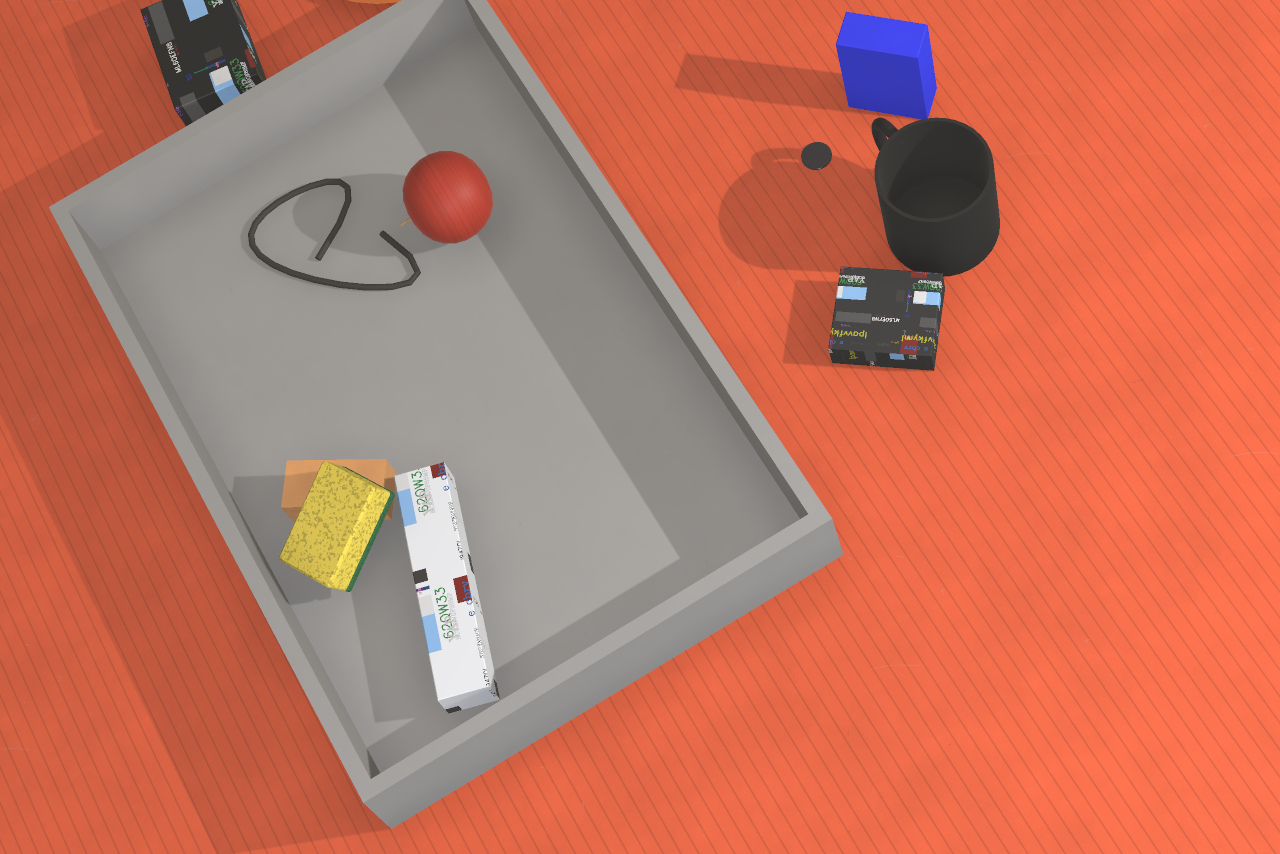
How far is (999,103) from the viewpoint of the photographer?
203.6 cm

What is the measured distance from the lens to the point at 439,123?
2124mm

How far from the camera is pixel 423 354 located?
2.037 m

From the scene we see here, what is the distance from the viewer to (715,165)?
2062mm

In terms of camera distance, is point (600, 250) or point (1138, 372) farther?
point (600, 250)

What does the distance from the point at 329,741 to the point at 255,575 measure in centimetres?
14.0

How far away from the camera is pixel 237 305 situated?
82.22 inches

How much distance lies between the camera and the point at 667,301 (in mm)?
1935

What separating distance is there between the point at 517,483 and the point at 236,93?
1.456 feet

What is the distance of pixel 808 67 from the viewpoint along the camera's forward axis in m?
2.083

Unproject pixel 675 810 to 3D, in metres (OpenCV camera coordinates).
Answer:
(0.026, 0.284, 1.847)

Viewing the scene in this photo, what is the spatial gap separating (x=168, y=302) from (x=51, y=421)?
0.139 m

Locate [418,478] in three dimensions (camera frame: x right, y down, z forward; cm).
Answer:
(-17.3, 4.0, 195.4)

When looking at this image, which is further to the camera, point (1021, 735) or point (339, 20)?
point (339, 20)

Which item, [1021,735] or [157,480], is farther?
[157,480]

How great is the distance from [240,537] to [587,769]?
0.321m

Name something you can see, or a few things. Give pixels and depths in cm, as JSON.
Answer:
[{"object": "box", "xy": [887, 318], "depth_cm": 194.5}]

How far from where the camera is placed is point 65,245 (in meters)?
2.148
